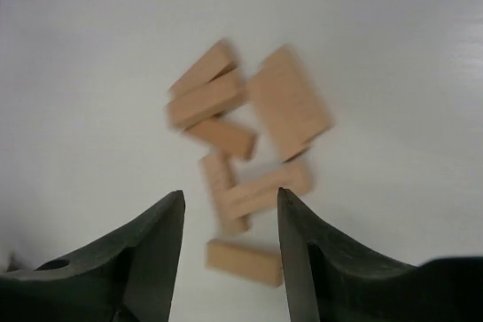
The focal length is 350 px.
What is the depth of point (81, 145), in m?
0.454
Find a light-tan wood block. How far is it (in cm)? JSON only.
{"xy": [222, 95], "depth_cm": 31.2}
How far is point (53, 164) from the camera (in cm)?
49.3
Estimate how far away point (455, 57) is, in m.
0.226
